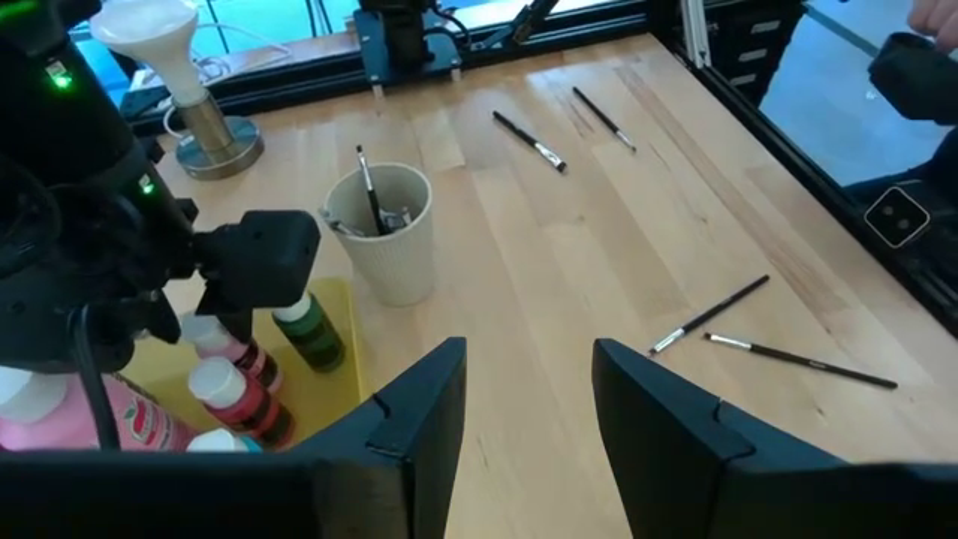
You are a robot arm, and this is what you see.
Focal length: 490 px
**To move the white cap near [217, 382] closer to the middle of the picture, which way would it have to go, left or right?
1. left
2. right**
2. right

**Once the photo is flipped top to bottom, which side of the frame holds the white cap near [217, 382], left or right?
1. left
2. right**
1. left

